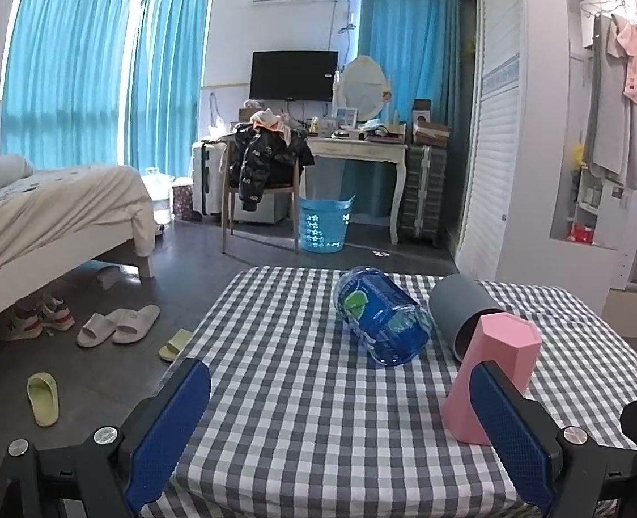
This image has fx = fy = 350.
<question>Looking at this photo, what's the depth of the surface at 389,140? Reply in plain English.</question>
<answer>I'd say 7.4ft.</answer>
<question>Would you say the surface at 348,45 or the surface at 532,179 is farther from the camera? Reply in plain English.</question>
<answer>The surface at 348,45 is further away.</answer>
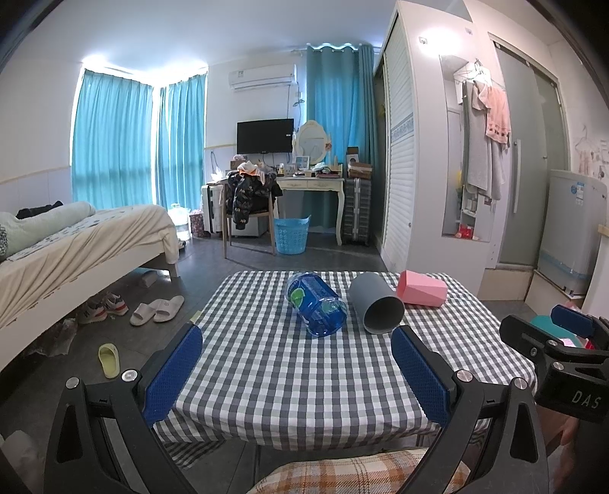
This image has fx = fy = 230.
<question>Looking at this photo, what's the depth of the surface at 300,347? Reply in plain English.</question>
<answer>I'd say 1.0ft.</answer>
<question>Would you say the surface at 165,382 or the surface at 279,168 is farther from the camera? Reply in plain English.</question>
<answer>The surface at 279,168 is further away.</answer>
